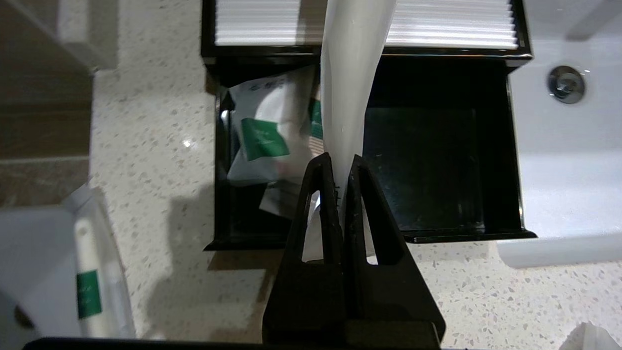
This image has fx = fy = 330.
Distance of pixel 454,265 from the lens? (in mm) Leave out the unit.
256
Is the packet at 349,86 nearer to the camera than the counter at 148,262, or the other way round?
packet
Along the viewing direction, how far away is pixel 565,228? (in mm) Leave out the unit.
395
how far away is pixel 614,338 from the camera in this shot
(in mm) Leave out the unit.
254
Find the depth of pixel 530,112. (in mm) Leave out the unit.
437
Any idea how far the packet at 349,86 is from the counter at 148,262? (in mm) Leave out the unit.
201
dist pixel 614,338 to pixel 530,112? (in mm) Leave out the unit.
288
Which is more close to camera, pixel 118,132 or pixel 332,78?
pixel 332,78
